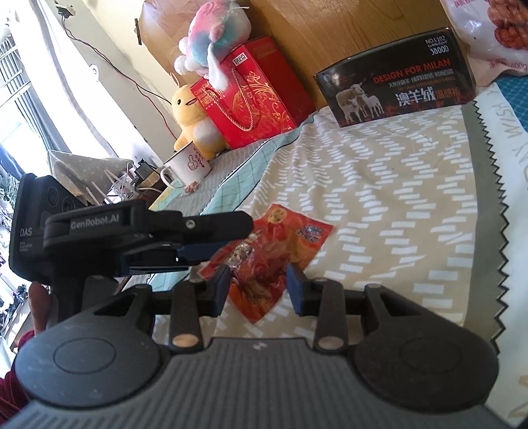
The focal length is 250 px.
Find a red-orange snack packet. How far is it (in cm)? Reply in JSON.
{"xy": [283, 237], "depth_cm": 20.2}
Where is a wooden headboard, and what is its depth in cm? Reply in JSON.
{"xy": [314, 33], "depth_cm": 38.3}
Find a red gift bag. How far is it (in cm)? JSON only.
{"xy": [264, 102], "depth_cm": 45.4}
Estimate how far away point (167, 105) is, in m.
0.81
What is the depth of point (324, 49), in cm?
40.3
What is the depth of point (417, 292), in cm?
9.7
